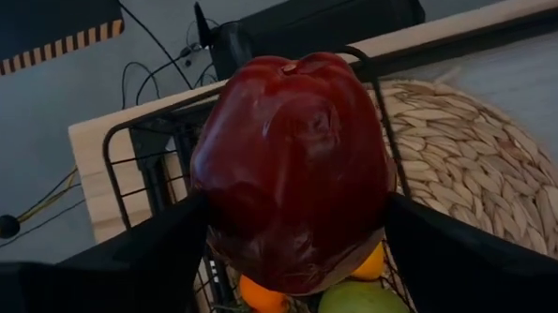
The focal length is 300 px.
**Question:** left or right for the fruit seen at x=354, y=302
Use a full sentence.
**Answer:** In this image, the fruit seen at x=354, y=302 sits on the gripper's right.

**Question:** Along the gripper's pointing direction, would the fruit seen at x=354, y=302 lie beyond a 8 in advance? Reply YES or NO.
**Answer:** NO

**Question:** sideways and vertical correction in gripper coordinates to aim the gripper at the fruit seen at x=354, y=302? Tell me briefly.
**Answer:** It's 2.3 in to the right and 5.7 in down.

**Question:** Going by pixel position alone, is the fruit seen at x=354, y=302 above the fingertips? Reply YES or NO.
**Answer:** NO.

